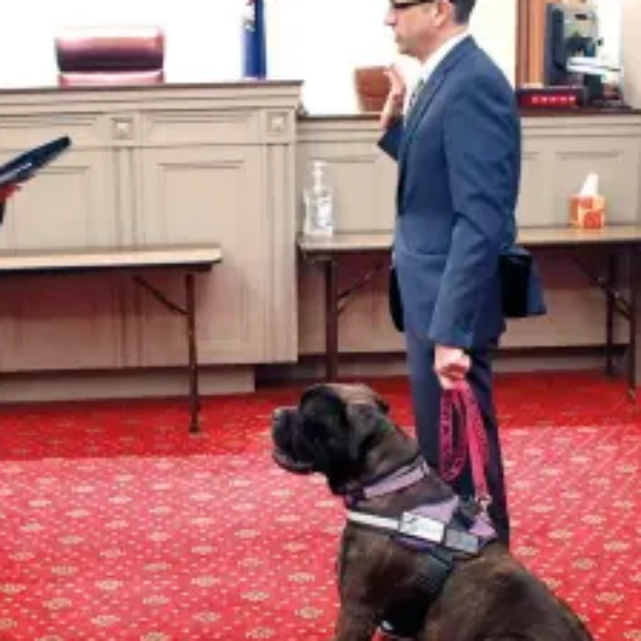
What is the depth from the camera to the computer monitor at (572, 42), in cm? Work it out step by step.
Edges: (571, 3), (571, 84)
Actual size across the line of sight ~ 35.8 cm
Size in the image = 84 - 3 = 81 px
Focal length ~ 1200 px
Depth = focal length * actual size / size in the image = 1200 * 35.8 / 81 = 530.4 cm
